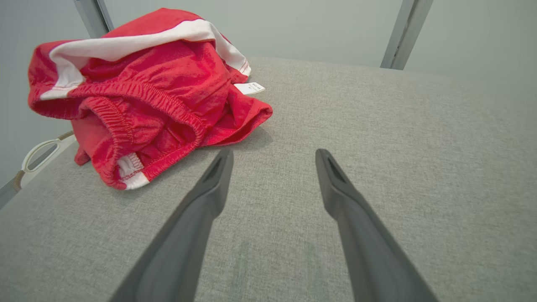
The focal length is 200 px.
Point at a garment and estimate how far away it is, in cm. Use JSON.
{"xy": [146, 96], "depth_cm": 17.2}
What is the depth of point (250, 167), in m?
0.20
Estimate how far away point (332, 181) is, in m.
0.08
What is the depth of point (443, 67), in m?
0.63
